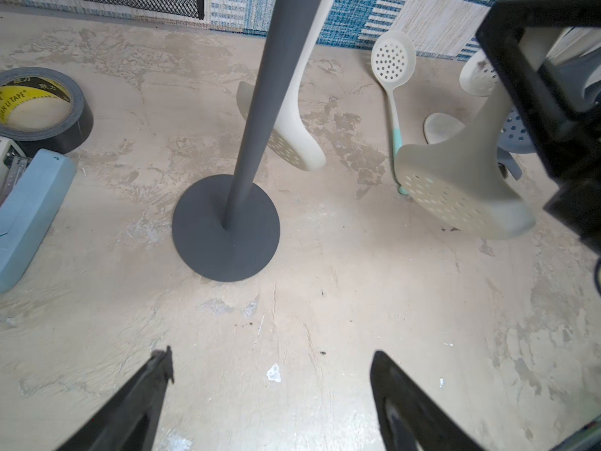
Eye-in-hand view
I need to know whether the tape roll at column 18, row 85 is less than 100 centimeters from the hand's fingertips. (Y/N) Y.
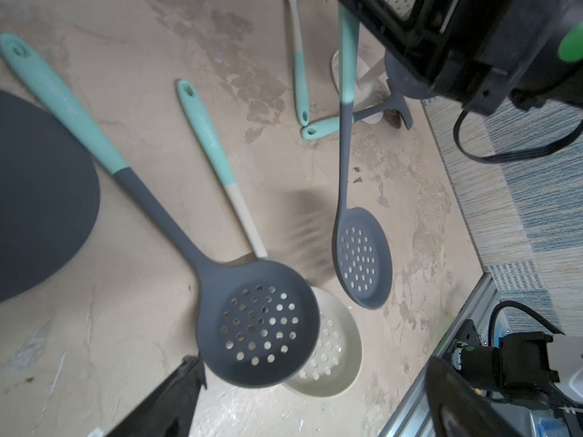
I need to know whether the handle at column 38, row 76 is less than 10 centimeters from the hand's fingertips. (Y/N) N.
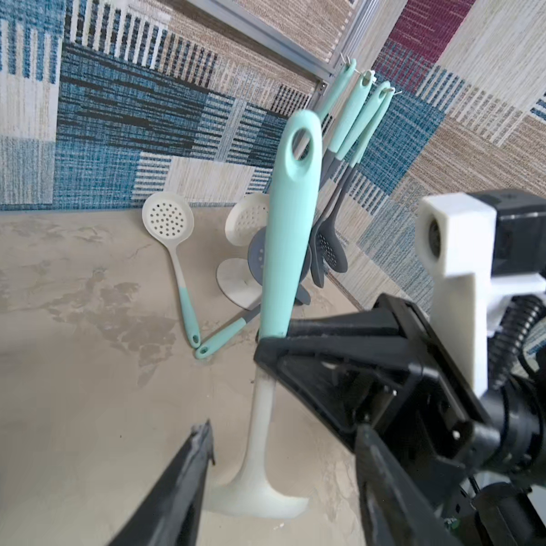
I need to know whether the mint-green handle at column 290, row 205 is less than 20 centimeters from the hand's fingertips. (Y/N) Y.
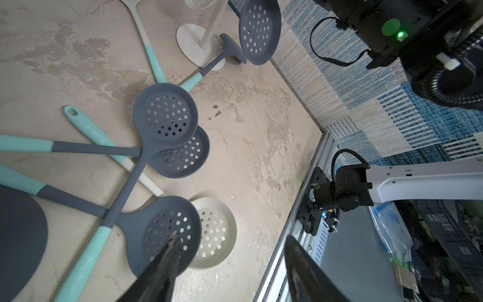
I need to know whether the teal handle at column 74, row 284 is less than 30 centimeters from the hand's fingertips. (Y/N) Y.
